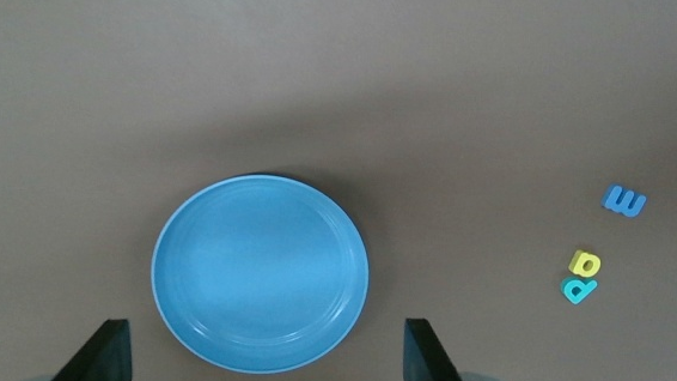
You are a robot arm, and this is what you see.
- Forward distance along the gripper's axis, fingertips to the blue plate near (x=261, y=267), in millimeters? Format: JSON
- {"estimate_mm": 271}
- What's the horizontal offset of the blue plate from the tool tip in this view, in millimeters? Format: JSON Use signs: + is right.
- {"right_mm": -25}
